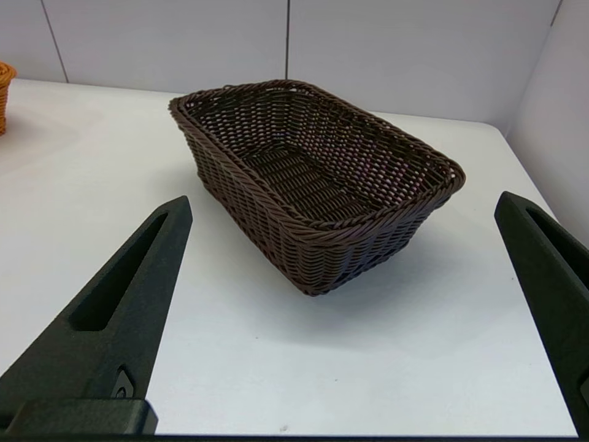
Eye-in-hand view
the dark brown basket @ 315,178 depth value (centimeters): 51.4
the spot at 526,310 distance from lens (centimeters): 39.4
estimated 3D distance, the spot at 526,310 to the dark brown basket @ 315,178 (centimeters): 27.8
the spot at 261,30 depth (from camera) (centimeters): 65.0
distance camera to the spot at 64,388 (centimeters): 6.3
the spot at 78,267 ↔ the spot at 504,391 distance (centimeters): 40.7
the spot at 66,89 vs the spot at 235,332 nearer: spot at 235,332
